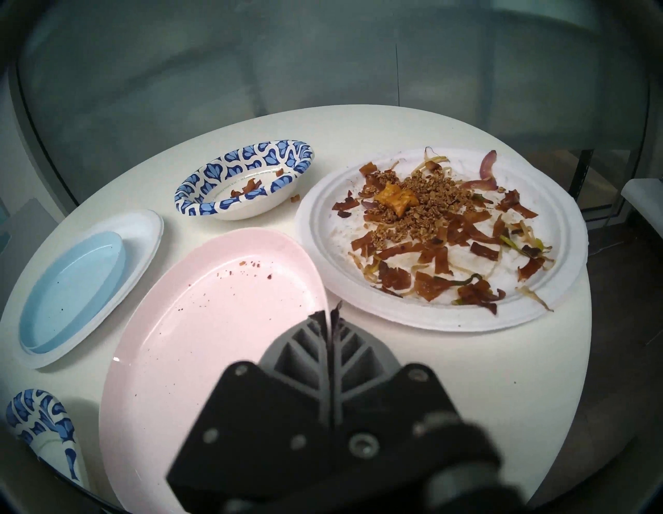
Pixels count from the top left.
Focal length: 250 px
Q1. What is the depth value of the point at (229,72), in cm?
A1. 67.4 centimeters.

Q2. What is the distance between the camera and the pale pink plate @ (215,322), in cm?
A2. 18.5 centimeters.

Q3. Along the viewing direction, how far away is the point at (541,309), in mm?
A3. 133 millimeters.

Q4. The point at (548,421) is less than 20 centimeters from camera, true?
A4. Yes.

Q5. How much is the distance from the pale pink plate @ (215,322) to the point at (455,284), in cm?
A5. 18.2 centimeters.

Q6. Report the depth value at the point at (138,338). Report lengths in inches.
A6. 7.2 inches.

